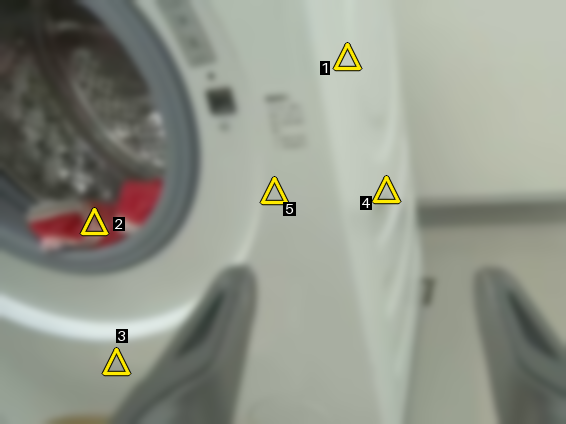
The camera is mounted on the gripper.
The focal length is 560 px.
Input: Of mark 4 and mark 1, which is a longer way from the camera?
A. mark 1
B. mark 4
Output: B
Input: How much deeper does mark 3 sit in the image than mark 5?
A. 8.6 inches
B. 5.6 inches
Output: B
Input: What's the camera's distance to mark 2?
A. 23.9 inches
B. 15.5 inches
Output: A
